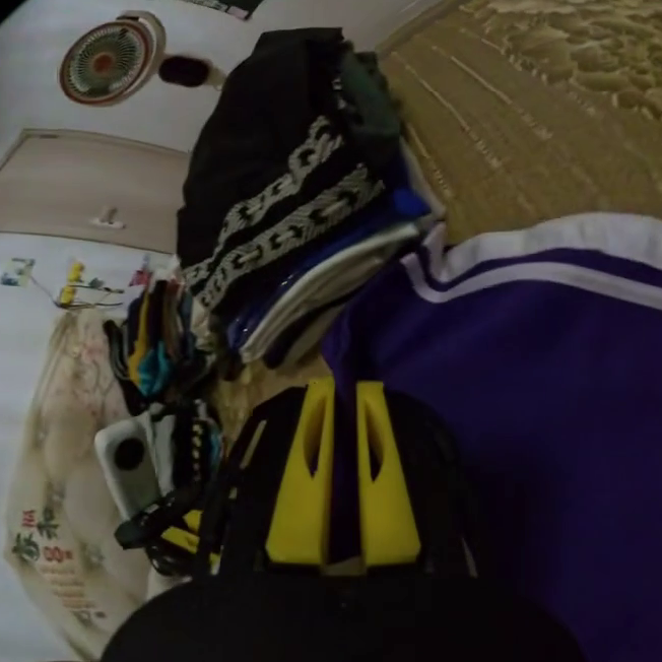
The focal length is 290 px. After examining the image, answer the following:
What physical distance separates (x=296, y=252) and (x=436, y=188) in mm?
144

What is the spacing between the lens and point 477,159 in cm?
21.4

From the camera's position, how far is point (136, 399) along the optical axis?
71.9 centimetres

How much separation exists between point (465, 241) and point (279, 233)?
146mm

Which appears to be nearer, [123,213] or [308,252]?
[308,252]

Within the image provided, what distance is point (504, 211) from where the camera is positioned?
0.19 meters

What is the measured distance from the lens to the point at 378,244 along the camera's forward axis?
8.09 inches

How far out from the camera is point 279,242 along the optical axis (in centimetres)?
22.8

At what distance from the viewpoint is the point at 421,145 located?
271 mm

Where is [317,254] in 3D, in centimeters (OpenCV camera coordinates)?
(-1.1, -6.2, 22.8)

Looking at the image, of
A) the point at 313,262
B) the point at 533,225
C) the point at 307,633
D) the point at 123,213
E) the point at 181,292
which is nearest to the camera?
the point at 307,633

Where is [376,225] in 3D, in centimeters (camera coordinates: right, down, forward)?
(3.2, -7.8, 20.4)

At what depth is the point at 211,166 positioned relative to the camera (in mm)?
265

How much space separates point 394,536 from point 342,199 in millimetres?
197

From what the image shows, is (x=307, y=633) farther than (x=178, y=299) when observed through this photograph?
No

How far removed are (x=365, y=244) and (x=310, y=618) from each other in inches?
8.32

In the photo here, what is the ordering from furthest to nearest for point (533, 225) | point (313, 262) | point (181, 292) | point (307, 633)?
1. point (181, 292)
2. point (313, 262)
3. point (533, 225)
4. point (307, 633)

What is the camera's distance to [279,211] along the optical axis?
214 millimetres

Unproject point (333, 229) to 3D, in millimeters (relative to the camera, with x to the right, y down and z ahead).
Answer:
(1, -76, 212)

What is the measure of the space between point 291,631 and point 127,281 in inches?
66.82

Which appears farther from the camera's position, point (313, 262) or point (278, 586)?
point (313, 262)

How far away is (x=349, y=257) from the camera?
0.709 ft

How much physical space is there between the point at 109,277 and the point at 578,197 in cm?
175.8
